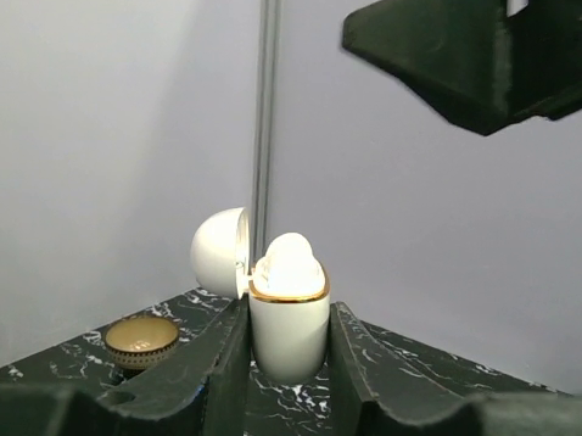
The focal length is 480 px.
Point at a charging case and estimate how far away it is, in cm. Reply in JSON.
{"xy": [287, 284], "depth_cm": 12.4}
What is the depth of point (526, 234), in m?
0.783
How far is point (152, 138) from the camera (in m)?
0.820
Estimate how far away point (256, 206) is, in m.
1.091
